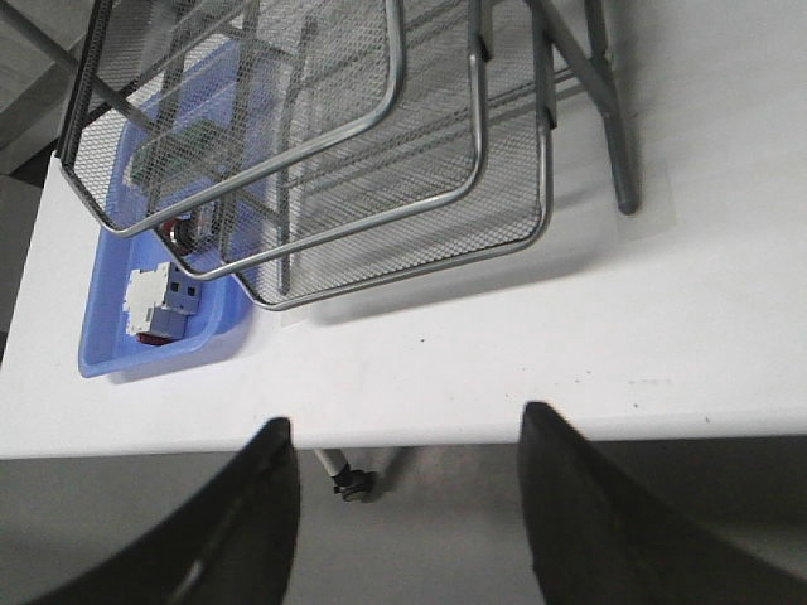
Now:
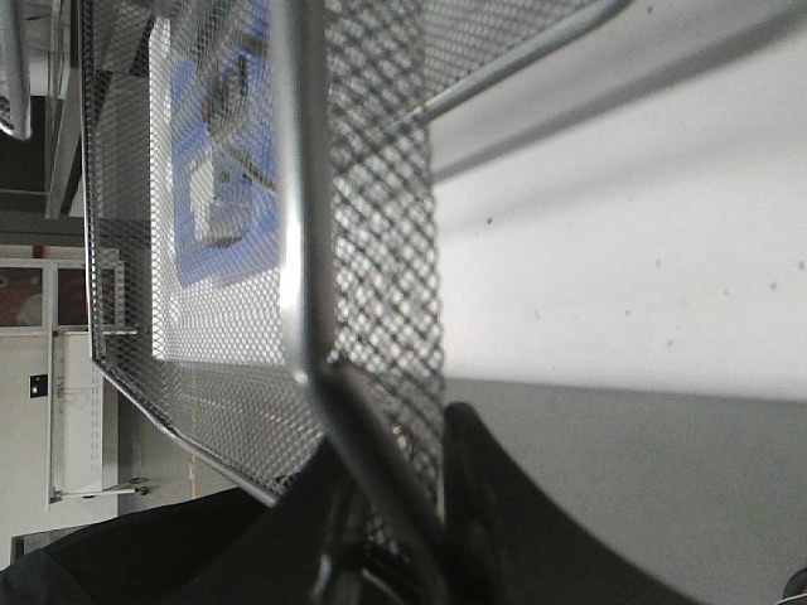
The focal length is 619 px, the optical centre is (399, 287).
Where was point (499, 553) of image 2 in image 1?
on the gripper
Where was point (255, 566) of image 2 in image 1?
on the gripper
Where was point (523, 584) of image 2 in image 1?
on the gripper
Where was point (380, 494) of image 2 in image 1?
on the gripper
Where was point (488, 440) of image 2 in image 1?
on the gripper
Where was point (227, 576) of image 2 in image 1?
on the gripper
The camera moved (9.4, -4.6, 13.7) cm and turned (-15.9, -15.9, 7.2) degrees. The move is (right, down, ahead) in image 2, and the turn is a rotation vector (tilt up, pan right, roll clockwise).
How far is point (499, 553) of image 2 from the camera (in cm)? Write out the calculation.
Same point in image 1: it moves with the camera, so can't triangulate
Estimated depth: about 6.8 cm
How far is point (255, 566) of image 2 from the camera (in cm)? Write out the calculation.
Same point in image 1: it moves with the camera, so can't triangulate
Estimated depth: about 6.7 cm
